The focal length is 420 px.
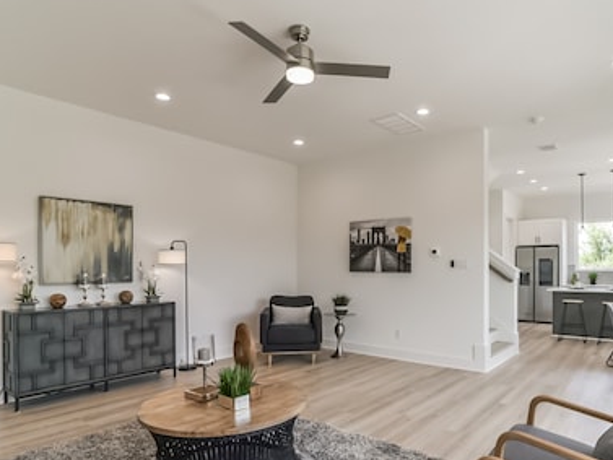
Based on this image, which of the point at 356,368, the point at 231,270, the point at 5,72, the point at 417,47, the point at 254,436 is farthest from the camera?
the point at 231,270

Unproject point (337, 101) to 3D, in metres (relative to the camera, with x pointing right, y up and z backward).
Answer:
(0.36, 1.28, -4.39)

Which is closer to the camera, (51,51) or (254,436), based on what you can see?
(254,436)

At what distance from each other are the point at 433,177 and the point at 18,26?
4.24 metres

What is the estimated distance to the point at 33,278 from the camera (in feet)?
14.8

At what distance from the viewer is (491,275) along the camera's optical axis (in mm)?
6105

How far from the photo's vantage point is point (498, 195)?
29.5 ft

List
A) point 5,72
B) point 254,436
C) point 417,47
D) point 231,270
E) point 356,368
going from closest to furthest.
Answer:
point 254,436 < point 417,47 < point 5,72 < point 356,368 < point 231,270

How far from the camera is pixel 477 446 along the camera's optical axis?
279 cm

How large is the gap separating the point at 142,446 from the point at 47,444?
706mm

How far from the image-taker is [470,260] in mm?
4955

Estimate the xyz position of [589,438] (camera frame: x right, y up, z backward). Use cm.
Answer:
(211, -155, -279)

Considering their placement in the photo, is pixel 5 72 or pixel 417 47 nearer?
pixel 417 47

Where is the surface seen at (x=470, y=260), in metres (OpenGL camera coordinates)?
(2.04, -0.39, -4.96)

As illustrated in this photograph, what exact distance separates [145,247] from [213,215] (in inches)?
40.4

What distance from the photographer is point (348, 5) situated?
2.83m

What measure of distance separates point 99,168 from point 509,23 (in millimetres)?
4297

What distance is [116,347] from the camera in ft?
15.1

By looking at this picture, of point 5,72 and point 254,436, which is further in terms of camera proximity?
point 5,72

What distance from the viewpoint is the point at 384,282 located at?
5.85m

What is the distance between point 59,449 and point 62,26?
9.68 feet

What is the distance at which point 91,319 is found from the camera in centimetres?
447

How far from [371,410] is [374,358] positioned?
207cm
